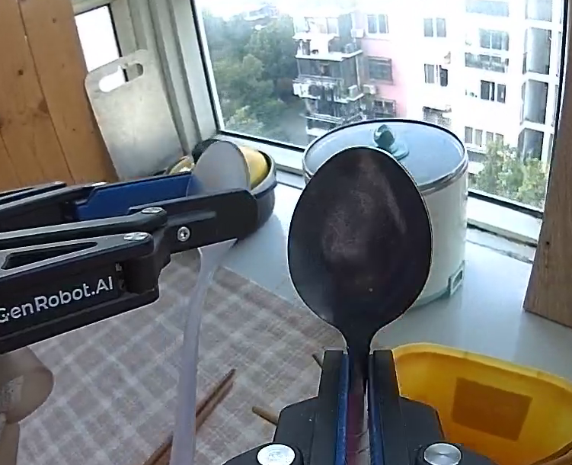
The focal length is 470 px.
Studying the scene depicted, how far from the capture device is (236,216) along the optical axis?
0.585 feet

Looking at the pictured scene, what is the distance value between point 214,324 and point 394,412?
0.438m

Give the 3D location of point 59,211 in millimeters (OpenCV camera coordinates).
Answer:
(-96, -9, 182)

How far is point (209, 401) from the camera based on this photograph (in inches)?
16.78

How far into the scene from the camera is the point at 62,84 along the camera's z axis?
67.7 centimetres

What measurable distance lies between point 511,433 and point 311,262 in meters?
0.236

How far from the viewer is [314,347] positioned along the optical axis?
1.508ft

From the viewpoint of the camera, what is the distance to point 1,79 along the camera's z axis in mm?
601

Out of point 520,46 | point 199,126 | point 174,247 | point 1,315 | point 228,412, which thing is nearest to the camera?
point 1,315

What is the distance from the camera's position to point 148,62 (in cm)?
78.8

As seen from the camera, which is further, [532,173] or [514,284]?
[532,173]

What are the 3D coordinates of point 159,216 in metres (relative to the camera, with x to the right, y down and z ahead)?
(-0.041, -0.005, 0.147)

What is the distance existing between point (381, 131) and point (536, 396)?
28.7cm

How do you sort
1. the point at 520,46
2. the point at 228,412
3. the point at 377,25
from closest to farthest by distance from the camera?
the point at 228,412 → the point at 520,46 → the point at 377,25

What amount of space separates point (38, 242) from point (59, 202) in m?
0.064

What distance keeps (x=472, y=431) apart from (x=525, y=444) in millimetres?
38

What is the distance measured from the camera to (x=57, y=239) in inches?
5.03

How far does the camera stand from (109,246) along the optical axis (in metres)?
0.115

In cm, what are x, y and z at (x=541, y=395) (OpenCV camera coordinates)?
(14.6, 9.6, 23.2)

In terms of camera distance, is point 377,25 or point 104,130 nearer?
point 377,25

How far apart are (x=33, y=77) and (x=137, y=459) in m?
0.578

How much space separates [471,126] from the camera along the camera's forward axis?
55.4 cm
